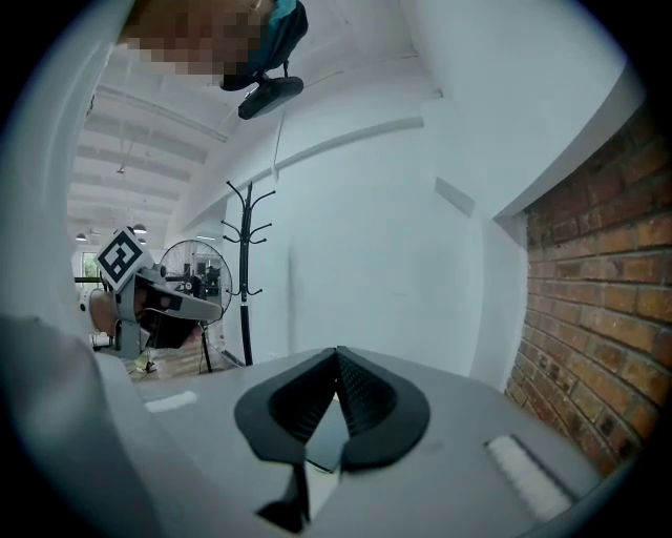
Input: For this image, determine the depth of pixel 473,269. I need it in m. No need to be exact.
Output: Roughly 0.62 m.
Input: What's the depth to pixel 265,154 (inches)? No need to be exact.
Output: Roughly 55 in.
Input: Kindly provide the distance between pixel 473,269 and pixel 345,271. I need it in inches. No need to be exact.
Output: Roughly 27 in.
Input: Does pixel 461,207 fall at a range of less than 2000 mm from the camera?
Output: Yes.
